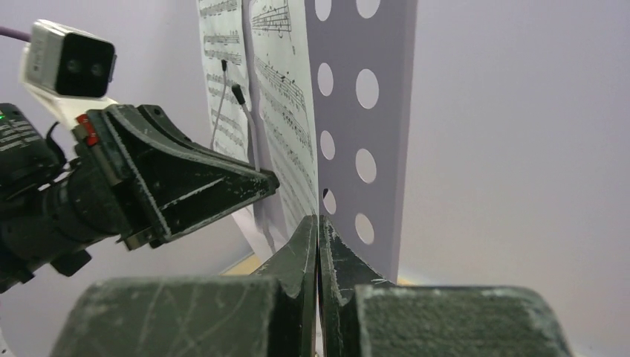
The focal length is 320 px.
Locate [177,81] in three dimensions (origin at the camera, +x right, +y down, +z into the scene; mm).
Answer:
(-356, -252, 798)

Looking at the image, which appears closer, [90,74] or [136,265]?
[90,74]

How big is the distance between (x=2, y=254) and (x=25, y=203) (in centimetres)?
4.5

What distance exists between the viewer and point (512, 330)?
0.098 feet

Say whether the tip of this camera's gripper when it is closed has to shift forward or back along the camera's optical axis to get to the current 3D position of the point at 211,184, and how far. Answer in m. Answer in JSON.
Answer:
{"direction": "forward", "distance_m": 0.070}

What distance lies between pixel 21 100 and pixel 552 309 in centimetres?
112.4

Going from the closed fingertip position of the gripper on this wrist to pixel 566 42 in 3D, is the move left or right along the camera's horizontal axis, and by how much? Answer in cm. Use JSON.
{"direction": "right", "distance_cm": 37.5}

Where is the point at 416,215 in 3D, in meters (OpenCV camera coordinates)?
(0.242, 0.082, 0.818)

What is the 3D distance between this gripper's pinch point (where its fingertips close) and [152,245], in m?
0.135

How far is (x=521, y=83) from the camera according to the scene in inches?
21.63

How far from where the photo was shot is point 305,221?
132 mm

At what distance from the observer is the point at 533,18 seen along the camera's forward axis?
0.501 meters

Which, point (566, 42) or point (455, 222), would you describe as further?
point (455, 222)

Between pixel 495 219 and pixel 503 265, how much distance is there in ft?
0.375

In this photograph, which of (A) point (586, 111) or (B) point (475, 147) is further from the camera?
(B) point (475, 147)

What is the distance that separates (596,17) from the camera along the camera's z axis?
1.485ft

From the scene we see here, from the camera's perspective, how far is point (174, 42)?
0.768 m

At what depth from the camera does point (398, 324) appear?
0.102 feet

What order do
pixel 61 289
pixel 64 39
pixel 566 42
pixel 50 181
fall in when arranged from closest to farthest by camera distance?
pixel 64 39 < pixel 50 181 < pixel 566 42 < pixel 61 289

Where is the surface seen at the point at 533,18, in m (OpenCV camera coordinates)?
(0.334, -0.258, 0.501)

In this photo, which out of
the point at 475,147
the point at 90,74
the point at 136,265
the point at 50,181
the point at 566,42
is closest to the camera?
the point at 90,74

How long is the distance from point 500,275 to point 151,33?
0.968m

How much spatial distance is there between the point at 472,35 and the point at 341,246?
1.993 ft

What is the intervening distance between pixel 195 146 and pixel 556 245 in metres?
0.698

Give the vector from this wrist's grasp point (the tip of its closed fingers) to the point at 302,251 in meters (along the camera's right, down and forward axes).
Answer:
(-0.004, -0.006, -0.050)

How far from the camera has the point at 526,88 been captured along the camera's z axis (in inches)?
21.57

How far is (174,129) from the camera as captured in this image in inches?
9.38
